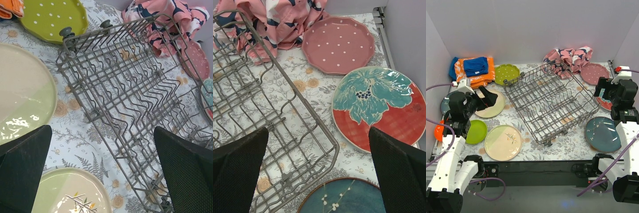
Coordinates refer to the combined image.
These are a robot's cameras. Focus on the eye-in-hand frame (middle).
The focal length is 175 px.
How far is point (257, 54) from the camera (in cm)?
44.2
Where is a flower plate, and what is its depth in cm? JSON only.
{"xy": [379, 106], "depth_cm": 41.2}
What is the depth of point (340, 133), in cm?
40.2
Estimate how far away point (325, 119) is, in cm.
41.5
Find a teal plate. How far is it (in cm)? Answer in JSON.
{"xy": [343, 197], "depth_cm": 34.3}
